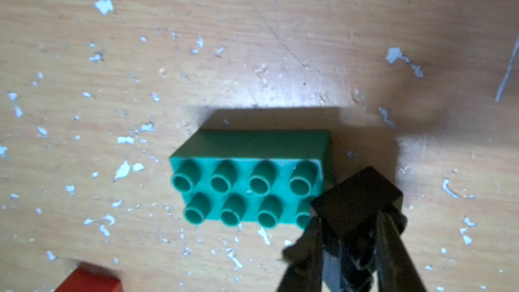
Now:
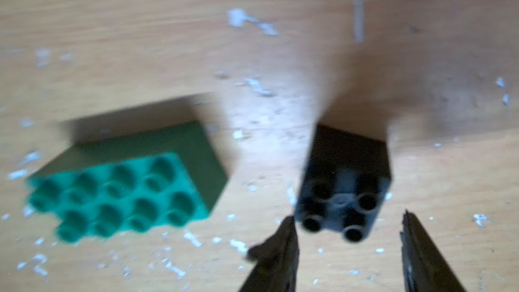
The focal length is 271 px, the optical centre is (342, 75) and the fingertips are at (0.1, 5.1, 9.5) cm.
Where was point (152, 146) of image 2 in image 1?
[283, 148]
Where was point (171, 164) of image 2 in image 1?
[317, 170]
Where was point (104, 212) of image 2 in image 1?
[233, 200]
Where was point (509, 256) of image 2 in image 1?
out of view
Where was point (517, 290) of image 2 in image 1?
out of view
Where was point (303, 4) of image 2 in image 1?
[457, 57]
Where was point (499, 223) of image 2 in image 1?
out of view
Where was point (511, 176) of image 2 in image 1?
out of view
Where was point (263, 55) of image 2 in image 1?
[402, 91]
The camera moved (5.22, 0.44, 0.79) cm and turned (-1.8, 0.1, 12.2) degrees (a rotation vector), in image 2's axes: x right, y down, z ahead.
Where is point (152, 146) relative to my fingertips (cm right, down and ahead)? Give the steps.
In image 1: (283, 148)
Lens distortion: small
Corrected for the turn = (283, 148) rotated by (1.8, -0.1, -12.2) degrees = (299, 150)
Disparity in x = 299 - 152 = 147 px
Pixels from centre = 299 - 342 = -43 px
Depth = (focal length * move right - pixels from centre * move ahead) / disparity = (271 * 5.22 - (-43) * 0.79) / 147 = (1414.62 - (-33.97)) / 147 = 1448.59 / 147 = 9.9 cm
Right of the camera ≈ -7.0 cm
Down from the camera ≈ 2.4 cm
Offset = (right, down, depth) - fingertips = (-7.0, 2.4, 9.9) - (0.1, 5.1, 9.5) = (-7.1, -2.7, 0.4) cm
Between the fingers? no
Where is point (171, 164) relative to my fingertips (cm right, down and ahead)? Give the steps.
In image 1: (317, 170)
Lens distortion: small
Corrected for the turn = (317, 170) rotated by (1.8, -0.1, -12.2) degrees = (336, 164)
Disparity in x = 336 - 171 = 165 px
Pixels from centre = 336 - 342 = -6 px
Depth = (focal length * move right - pixels from centre * move ahead) / disparity = (271 * 5.22 - (-6) * 0.79) / 165 = (1414.62 - (-4.74)) / 165 = 1419.36 / 165 = 8.6 cm
Right of the camera ≈ -5.4 cm
Down from the camera ≈ 2.6 cm
Offset = (right, down, depth) - fingertips = (-5.4, 2.6, 8.6) - (0.1, 5.1, 9.5) = (-5.5, -2.5, -0.9) cm
Between the fingers? no
